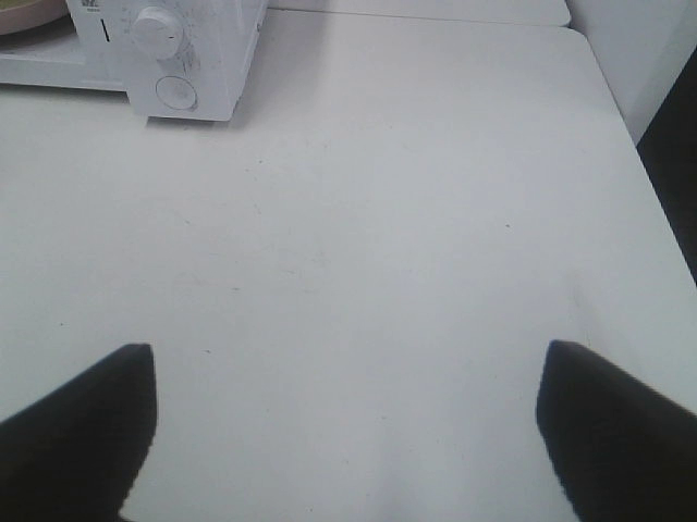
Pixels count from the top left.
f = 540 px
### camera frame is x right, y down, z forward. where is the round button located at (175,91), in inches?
(-6.2, -5.3, 19.6)

